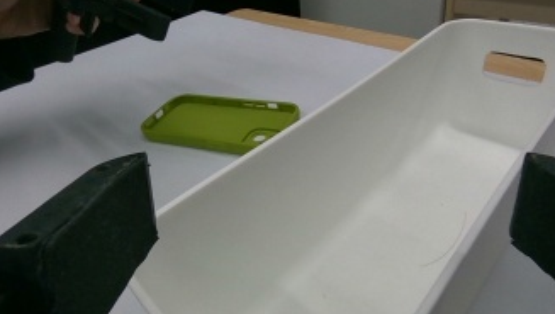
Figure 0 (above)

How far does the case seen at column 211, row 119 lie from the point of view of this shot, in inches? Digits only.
15.1
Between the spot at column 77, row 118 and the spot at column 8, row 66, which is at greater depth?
spot at column 77, row 118
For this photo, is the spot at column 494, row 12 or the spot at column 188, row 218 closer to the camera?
spot at column 188, row 218
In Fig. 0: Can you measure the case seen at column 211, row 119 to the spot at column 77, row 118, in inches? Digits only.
6.8
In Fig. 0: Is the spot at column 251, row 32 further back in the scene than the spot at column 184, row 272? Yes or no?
yes
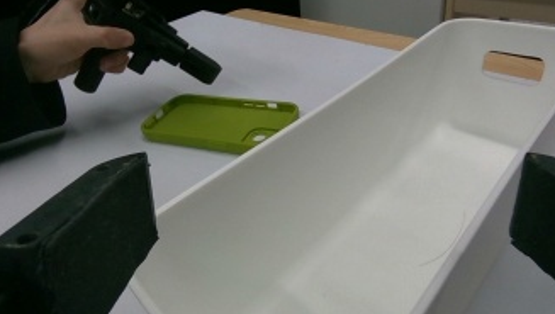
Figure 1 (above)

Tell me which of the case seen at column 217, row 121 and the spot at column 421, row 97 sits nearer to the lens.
spot at column 421, row 97
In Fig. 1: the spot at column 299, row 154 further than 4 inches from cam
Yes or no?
yes
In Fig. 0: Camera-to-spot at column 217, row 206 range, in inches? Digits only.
6.5
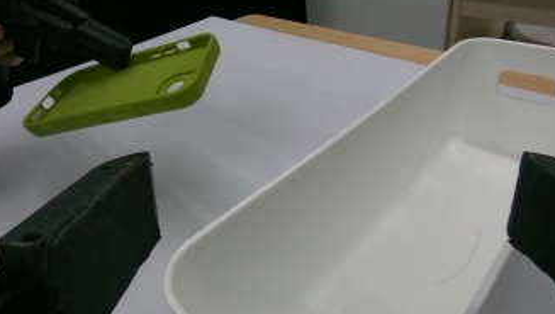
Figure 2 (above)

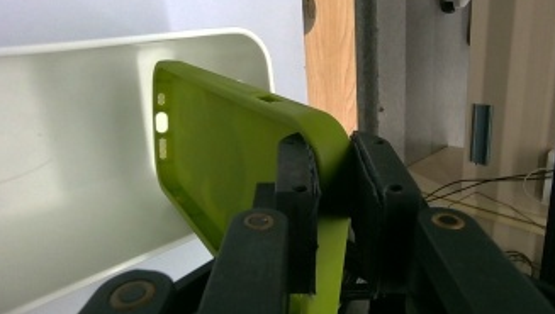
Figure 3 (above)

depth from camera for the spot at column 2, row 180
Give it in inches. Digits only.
8.2
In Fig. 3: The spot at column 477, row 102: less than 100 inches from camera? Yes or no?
yes
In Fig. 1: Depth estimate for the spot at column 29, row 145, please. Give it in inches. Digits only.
15.9
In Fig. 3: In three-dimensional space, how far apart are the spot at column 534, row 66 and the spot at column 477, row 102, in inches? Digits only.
7.8
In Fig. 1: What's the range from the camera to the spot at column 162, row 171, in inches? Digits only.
12.9
